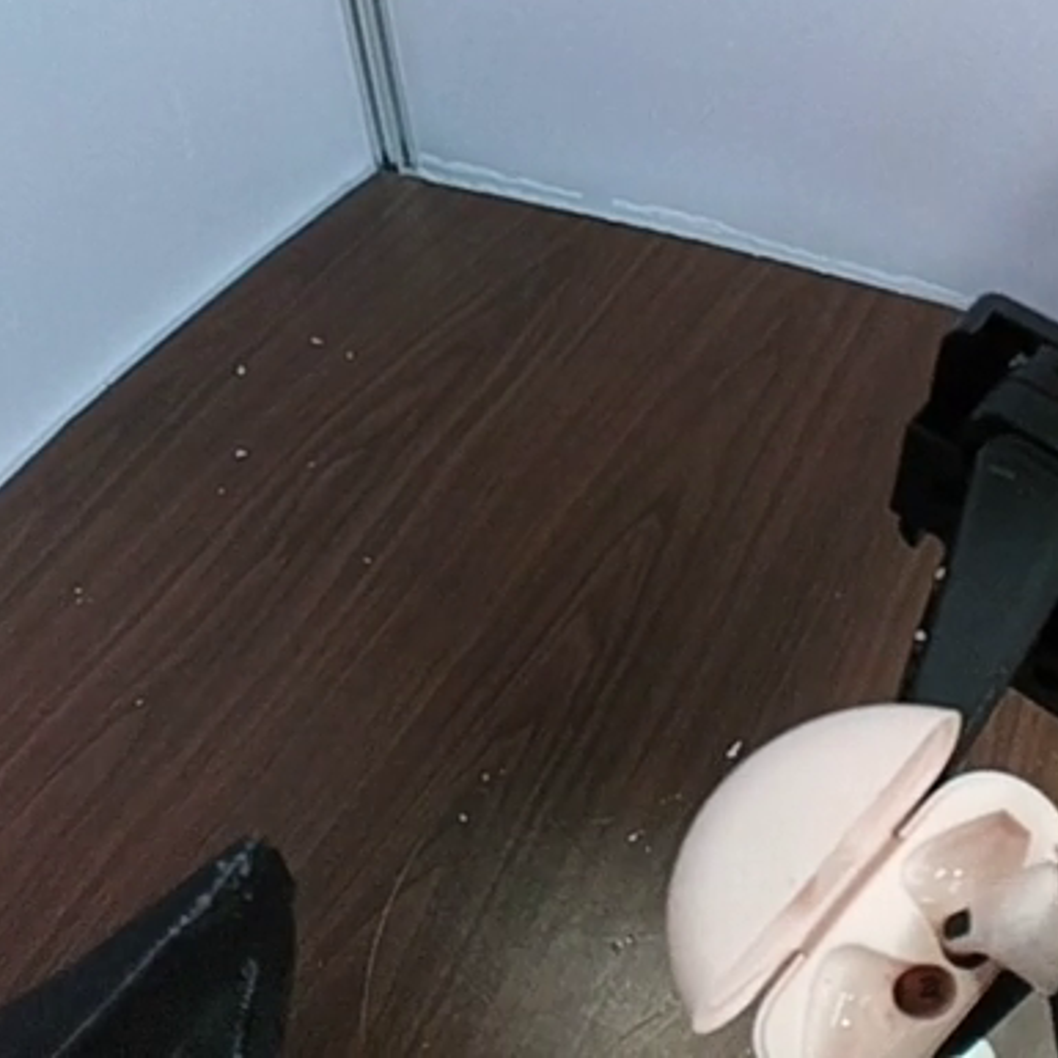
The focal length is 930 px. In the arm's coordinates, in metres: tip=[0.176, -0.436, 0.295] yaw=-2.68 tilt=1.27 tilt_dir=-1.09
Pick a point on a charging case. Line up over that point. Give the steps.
Charging case: pixel (823, 867)
Going straight down, the gripper lands at: (670, 906)
Error right in the picture: about 0.016 m
Error up in the picture: about 0.003 m
Picture right, in the arm's axes = (cos(yaw), sin(yaw)) = (cos(-2.68), sin(-2.68)) = (-0.895, -0.445)
Picture up, in the arm's axes = (-sin(yaw), cos(yaw)) = (0.445, -0.895)
Move = error right * picture right + error up * picture up = 0.016 * (-0.895, -0.445) + 0.003 * (0.445, -0.895) = (-0.013, -0.010) m
New position = tip + move = (0.176, -0.436) + (-0.013, -0.010) = (0.163, -0.446) m
Distance to move = sqrt((-0.013)^2 + (-0.010)^2) = 0.016 m
Lined up already (within 0.02 m)? 0.016 < 0.02, so yes
